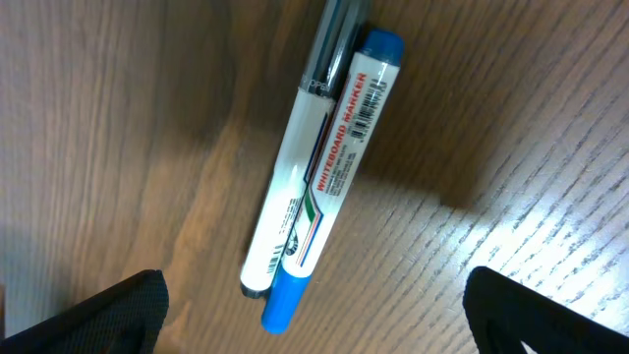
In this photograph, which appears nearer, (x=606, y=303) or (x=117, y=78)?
(x=606, y=303)

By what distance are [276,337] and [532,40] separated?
174mm

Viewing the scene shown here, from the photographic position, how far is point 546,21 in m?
0.096

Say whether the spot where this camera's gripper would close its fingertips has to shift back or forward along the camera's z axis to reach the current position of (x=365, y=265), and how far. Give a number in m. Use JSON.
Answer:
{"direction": "forward", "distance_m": 0.047}

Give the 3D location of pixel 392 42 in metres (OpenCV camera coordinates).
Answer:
(0.026, -0.043, 0.104)

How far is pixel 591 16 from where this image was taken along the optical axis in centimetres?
9.3

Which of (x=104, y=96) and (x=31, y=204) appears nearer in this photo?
(x=104, y=96)

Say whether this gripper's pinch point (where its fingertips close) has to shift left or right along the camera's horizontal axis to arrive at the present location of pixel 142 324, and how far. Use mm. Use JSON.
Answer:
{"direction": "left", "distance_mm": 45}

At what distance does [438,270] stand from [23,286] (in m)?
0.306

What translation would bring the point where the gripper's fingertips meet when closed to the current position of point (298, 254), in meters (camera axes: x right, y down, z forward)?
(-0.005, -0.002, 0.039)

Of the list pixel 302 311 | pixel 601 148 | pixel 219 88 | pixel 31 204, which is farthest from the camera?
pixel 31 204

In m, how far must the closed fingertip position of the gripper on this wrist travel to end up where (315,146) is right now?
0.053

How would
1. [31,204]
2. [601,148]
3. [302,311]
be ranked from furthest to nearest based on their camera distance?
[31,204] > [302,311] > [601,148]

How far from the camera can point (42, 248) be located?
0.223 m

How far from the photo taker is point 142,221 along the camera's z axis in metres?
0.181

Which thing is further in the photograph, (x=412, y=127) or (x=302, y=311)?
(x=302, y=311)

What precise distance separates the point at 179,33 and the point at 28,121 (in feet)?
0.412

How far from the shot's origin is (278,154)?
0.417 feet

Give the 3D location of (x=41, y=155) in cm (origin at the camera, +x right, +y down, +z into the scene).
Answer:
(-16.6, -1.2, 19.4)

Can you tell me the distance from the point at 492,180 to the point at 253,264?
4.09 inches

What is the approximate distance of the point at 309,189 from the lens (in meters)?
0.126

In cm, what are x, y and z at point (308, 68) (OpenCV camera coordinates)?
(-0.1, -3.8, 11.3)

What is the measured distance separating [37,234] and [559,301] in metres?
0.302

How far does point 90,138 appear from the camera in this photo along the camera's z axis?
0.576 ft

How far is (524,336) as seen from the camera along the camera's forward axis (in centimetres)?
6.7

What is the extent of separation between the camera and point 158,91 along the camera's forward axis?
151 mm

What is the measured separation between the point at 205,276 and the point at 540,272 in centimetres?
15.7
